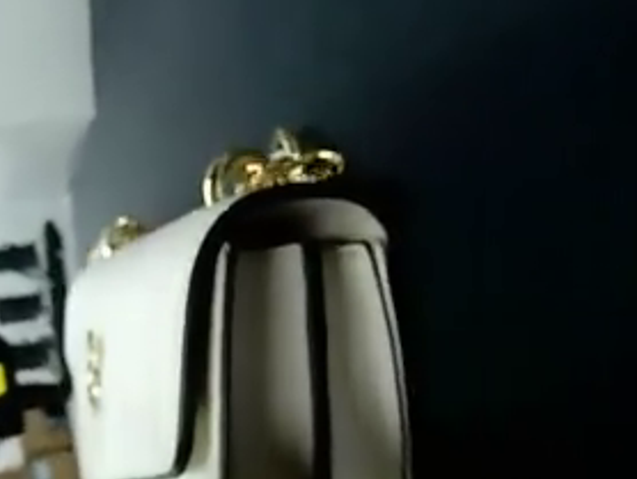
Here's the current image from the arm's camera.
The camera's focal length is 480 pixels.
Checking: how far is point column 541, row 191 from my camera right now, in centimetres? Answer: 8.3
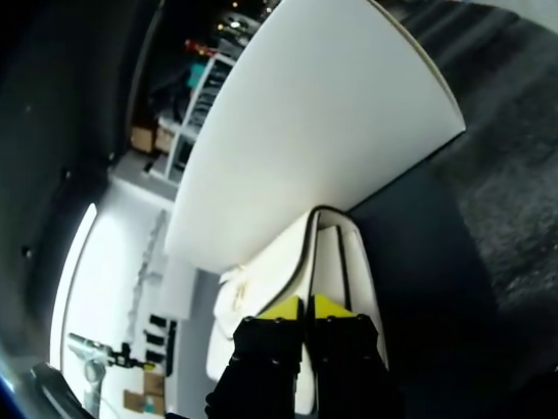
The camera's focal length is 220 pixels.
Checking: how far is point column 282, row 93 from my camera right now, in centimetres? Answer: 11.9
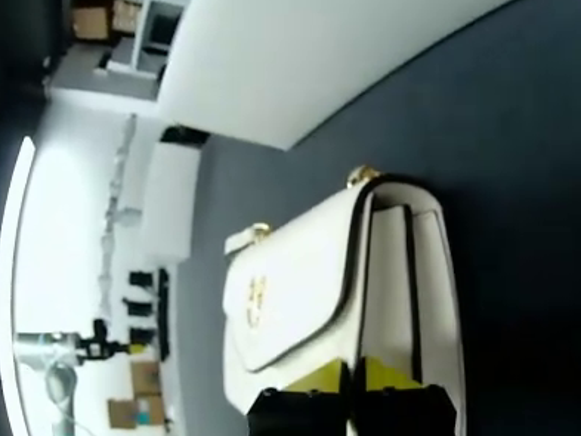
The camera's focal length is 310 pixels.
Checking: how far is point column 495, row 414 from my camera right now, in centimetres? Answer: 9.8
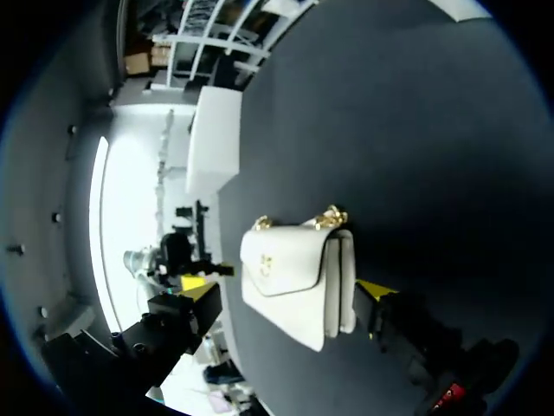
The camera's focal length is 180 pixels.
Checking: how far is point column 223, row 73 from my camera right now, in centimetres? Answer: 137.4
